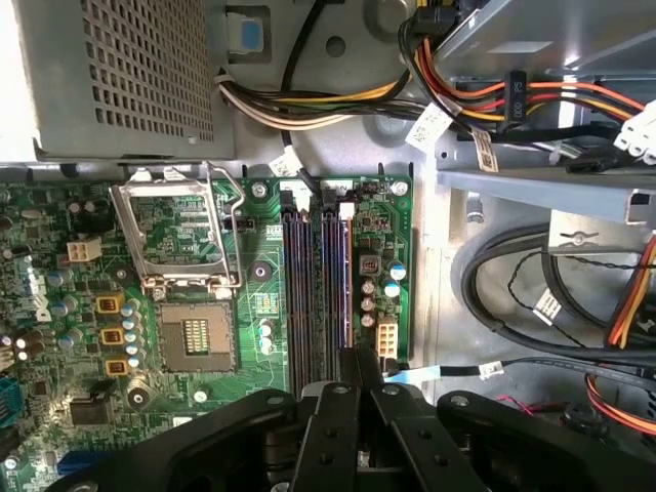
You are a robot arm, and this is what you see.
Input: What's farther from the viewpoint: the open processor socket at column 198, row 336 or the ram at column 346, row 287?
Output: the open processor socket
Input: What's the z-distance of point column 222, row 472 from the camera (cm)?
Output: approximately 9.6cm
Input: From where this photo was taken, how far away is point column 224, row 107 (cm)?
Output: approximately 19.3cm
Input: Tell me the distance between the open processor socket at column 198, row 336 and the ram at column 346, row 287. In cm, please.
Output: approximately 9.4cm
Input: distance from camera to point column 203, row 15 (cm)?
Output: approximately 16.3cm
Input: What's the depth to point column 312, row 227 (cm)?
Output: approximately 20.7cm
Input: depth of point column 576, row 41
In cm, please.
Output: approximately 13.6cm
